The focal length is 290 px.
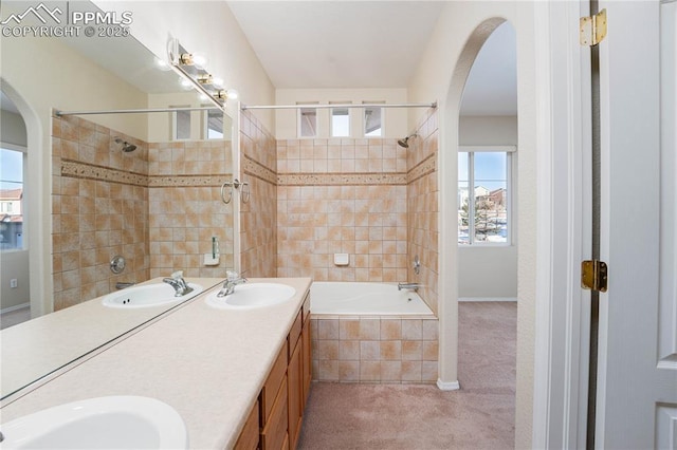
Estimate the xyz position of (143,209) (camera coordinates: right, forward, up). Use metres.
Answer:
(-0.84, 1.25, 0.07)

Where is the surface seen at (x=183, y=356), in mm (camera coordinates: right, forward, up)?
(-474, 895, -403)

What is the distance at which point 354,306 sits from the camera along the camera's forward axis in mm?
3162

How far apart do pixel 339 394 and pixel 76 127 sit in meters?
2.13

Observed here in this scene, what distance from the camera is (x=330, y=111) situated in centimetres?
355

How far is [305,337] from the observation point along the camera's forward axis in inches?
74.9

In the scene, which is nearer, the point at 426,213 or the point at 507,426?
the point at 507,426

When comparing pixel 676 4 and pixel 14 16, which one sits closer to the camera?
pixel 14 16

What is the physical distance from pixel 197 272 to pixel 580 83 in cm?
186

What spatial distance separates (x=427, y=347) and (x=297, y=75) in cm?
294

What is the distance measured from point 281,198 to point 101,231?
2.57 m

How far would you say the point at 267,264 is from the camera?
3047 millimetres

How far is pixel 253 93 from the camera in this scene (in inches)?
105

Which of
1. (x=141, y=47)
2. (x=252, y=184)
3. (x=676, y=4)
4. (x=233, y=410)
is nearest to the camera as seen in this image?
(x=233, y=410)

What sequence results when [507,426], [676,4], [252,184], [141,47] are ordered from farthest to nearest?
[252,184], [507,426], [141,47], [676,4]

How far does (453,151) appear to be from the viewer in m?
2.16

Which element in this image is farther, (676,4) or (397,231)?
(397,231)

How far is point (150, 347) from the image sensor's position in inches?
38.0

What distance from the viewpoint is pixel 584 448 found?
0.94 meters

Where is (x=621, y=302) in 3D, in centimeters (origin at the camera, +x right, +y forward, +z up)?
(85, 87, -23)

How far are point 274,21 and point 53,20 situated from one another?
70.8 inches

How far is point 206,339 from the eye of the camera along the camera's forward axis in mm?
1022

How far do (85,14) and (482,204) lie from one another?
462cm
